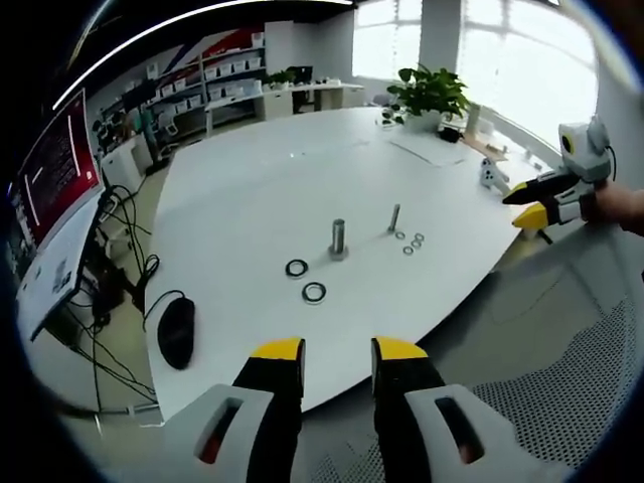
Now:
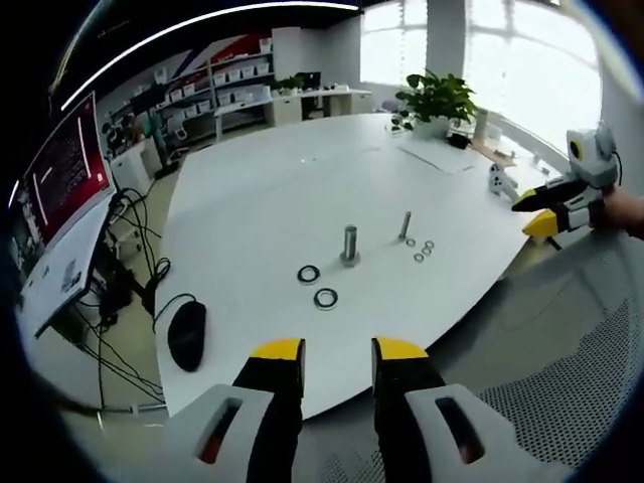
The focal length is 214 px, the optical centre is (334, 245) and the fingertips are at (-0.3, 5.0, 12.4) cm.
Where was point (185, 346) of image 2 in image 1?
[175, 344]
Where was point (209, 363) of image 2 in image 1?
[199, 360]
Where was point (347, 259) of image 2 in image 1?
[335, 252]
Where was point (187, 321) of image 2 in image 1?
[176, 318]
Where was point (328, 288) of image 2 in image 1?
[316, 282]
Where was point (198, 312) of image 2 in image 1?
[187, 309]
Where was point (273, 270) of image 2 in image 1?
[261, 265]
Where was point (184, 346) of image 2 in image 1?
[174, 344]
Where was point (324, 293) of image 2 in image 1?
[312, 287]
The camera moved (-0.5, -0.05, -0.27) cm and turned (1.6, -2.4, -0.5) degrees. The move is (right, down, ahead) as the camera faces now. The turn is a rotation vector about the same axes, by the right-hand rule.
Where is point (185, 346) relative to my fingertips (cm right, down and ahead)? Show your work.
Match in image 1: (175, 344)
Lens distortion: too large to triangulate
Estimated depth ≈ 21.6 cm
Right of the camera ≈ -20.5 cm
Down from the camera ≈ 14.0 cm
Offset = (right, down, depth) − fingertips = (-20.5, 14.0, 21.6) − (-0.3, 5.0, 12.4) = (-20.2, 9.0, 9.2) cm
Between the fingers? no
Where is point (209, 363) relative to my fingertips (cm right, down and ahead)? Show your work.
Match in image 1: (199, 360)
Lens distortion: too large to triangulate
Estimated depth ≈ 22.4 cm
Right of the camera ≈ -17.2 cm
Down from the camera ≈ 16.4 cm
Offset = (right, down, depth) − fingertips = (-17.2, 16.4, 22.4) − (-0.3, 5.0, 12.4) = (-16.9, 11.4, 10.0) cm
Between the fingers? no
